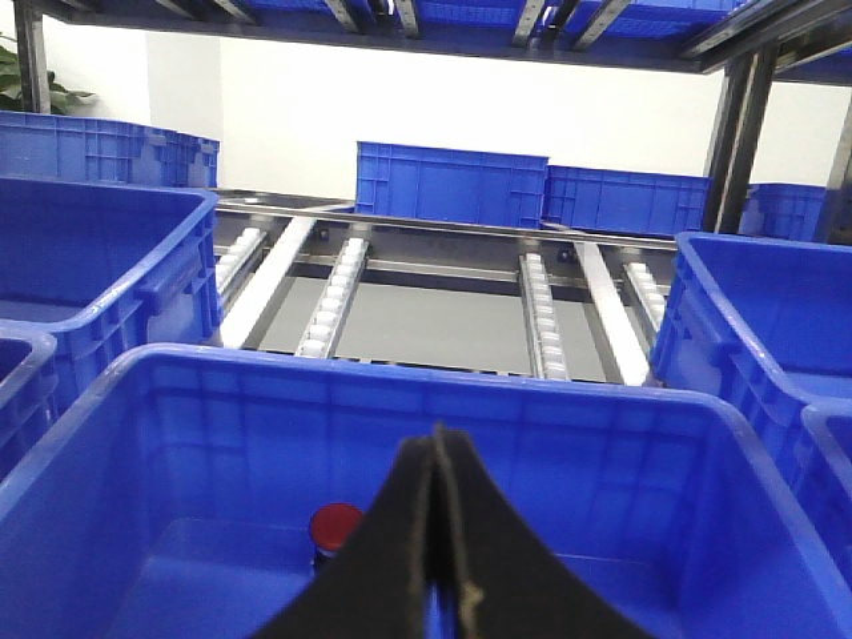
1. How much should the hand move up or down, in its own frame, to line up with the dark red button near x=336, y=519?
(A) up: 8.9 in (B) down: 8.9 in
(B)
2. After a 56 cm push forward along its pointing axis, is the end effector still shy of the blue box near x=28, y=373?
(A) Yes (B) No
(B)
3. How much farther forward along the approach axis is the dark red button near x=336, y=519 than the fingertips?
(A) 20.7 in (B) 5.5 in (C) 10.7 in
(C)
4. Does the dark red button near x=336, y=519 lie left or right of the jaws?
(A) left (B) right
(A)
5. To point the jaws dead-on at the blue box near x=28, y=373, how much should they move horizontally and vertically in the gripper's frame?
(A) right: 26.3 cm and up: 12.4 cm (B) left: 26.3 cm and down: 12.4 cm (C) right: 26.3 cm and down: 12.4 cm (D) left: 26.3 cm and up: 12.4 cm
(B)
